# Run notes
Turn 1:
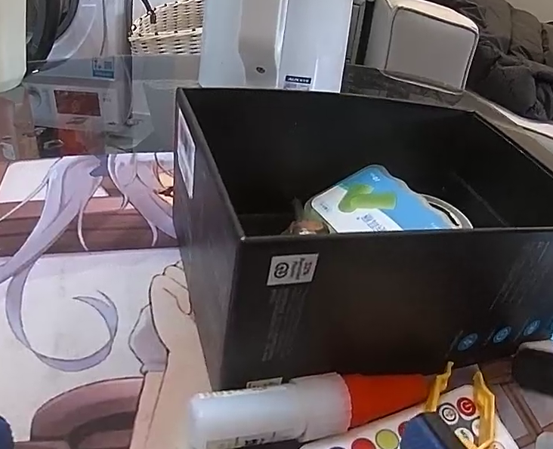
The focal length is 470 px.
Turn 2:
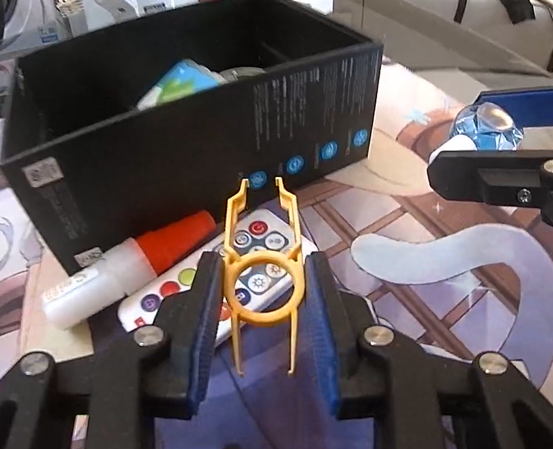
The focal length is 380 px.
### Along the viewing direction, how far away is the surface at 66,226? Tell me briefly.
Approximately 13.9cm.

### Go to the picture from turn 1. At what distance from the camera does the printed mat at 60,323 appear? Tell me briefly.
Looks like 16.9cm.

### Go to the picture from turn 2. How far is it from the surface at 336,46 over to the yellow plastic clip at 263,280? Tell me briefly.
Just about 12.8cm.

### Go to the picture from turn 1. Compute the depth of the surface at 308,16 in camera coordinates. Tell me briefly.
Looks like 37.8cm.

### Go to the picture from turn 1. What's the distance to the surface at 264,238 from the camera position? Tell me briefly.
It's 11.2cm away.

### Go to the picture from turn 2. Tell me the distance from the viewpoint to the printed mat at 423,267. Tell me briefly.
16.8cm, roughly.

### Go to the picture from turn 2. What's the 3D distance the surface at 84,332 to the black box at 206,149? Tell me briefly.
Just about 9.6cm.

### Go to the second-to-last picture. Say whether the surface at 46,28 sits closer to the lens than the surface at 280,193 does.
nope

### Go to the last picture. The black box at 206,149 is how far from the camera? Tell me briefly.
The camera is 15.1cm from the black box at 206,149.

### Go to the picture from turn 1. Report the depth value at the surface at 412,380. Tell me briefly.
Roughly 15.5cm.

